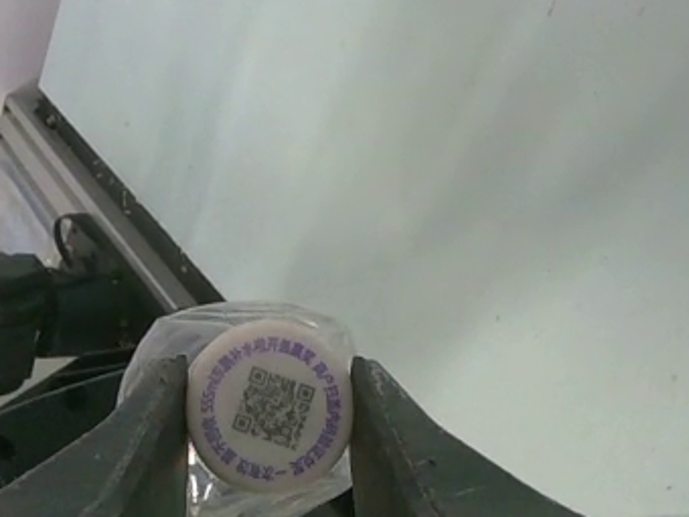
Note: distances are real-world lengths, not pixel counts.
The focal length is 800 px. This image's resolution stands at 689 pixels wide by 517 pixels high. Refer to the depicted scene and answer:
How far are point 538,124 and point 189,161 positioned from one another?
0.881 ft

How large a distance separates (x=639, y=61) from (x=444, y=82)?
0.313ft

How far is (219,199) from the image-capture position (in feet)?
1.69

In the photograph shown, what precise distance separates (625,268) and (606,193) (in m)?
0.03

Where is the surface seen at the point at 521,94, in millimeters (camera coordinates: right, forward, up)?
(78, 360, 72)

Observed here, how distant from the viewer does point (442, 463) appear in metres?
0.09

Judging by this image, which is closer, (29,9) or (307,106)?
(307,106)

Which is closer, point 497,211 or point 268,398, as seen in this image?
point 268,398

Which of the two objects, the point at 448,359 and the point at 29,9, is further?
the point at 29,9

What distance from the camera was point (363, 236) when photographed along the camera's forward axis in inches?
16.74

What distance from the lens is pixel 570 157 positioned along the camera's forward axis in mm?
342

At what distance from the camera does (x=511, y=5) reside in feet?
1.20

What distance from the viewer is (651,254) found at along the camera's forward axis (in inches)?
12.48

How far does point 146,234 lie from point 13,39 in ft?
0.99

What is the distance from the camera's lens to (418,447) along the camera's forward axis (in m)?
0.10

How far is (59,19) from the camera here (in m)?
0.69

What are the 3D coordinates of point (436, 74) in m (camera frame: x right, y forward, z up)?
(0.044, 0.394, 0.090)
